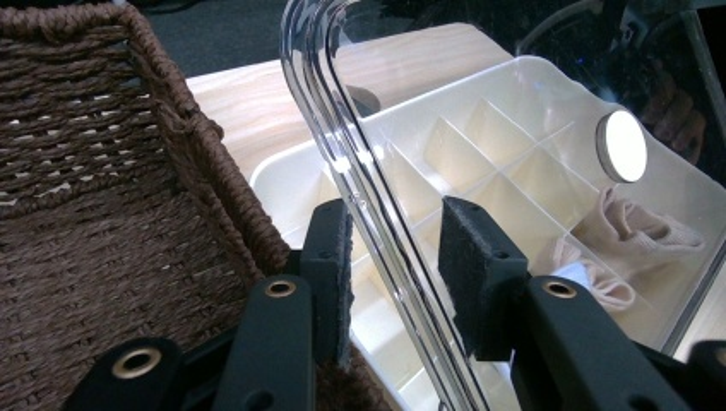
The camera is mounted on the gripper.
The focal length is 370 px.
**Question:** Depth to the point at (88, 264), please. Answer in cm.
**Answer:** 22 centimeters

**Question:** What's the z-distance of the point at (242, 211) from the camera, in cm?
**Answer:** 13 centimeters

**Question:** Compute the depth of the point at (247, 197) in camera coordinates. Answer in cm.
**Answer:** 13 centimeters

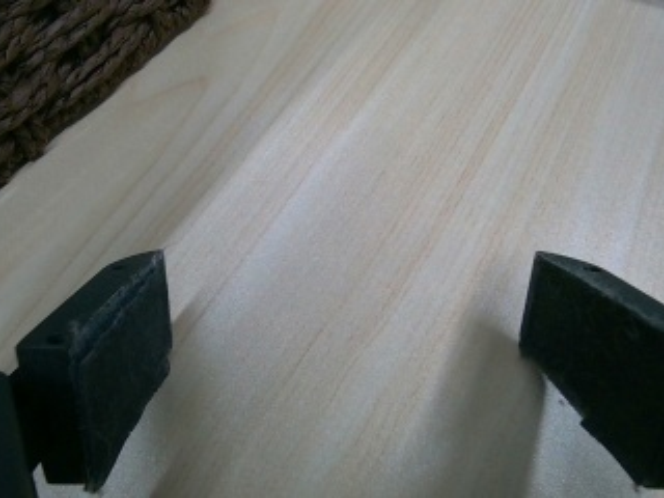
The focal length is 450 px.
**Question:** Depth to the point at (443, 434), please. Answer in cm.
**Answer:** 10 centimeters

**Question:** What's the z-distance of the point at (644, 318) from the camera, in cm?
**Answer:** 7 centimeters

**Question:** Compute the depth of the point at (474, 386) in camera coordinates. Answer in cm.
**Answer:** 10 centimeters

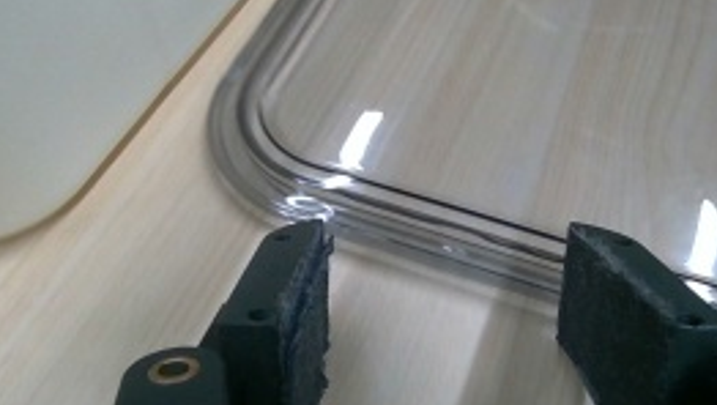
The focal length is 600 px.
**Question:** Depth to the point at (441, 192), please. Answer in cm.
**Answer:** 13 centimeters

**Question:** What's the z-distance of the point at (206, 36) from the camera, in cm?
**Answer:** 15 centimeters

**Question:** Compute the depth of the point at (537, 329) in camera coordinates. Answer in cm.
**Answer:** 11 centimeters

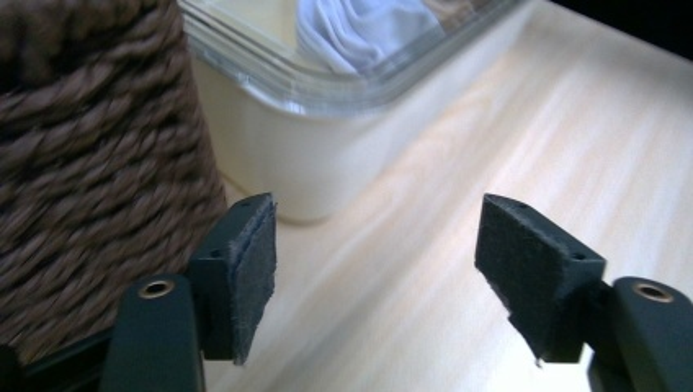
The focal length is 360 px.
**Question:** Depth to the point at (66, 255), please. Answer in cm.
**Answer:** 9 centimeters

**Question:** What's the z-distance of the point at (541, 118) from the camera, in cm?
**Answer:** 25 centimeters

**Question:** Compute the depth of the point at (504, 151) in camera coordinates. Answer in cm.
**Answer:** 22 centimeters

